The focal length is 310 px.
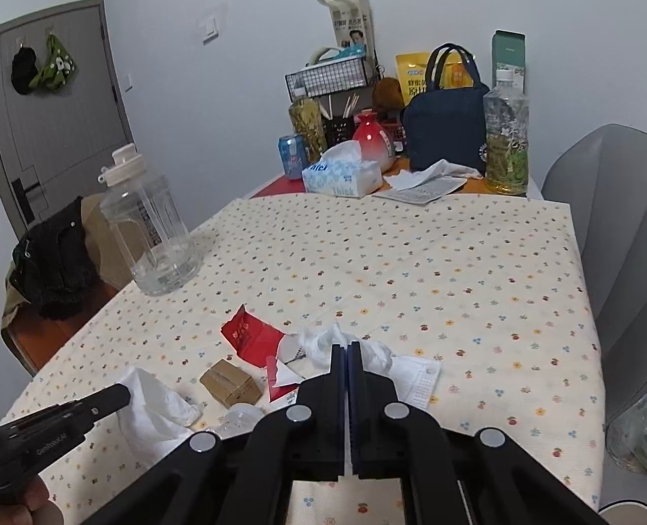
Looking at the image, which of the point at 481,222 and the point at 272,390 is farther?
the point at 481,222

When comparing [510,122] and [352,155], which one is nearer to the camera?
[510,122]

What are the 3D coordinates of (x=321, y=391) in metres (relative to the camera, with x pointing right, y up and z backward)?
(-0.001, -0.041, -0.094)

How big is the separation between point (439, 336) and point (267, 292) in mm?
216

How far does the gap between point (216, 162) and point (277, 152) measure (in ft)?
1.158

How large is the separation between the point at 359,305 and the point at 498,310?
0.147 metres

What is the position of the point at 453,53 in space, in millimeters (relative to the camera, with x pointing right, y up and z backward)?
(303, 507, -571)

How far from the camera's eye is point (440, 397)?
21.5cm

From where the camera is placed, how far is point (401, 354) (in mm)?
260

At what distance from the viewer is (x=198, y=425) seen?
23.4 cm

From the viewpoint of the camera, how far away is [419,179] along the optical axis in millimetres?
589

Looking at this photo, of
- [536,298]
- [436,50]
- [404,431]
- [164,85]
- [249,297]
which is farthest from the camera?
[164,85]

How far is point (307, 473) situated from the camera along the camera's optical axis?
66mm

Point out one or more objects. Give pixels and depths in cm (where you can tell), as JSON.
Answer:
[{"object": "navy bag", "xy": [445, 130], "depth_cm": 55.6}, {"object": "grey chair", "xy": [644, 239]}, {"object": "tissue box", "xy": [341, 175], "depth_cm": 56.4}, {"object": "larger crumpled white tissue", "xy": [321, 347]}, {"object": "printed paper slip", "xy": [414, 377], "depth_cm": 21.9}]

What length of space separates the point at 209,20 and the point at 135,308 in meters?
1.194

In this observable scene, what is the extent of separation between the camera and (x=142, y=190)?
1.218 ft

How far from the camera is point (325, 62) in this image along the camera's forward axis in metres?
0.767

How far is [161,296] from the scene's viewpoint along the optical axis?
436 mm
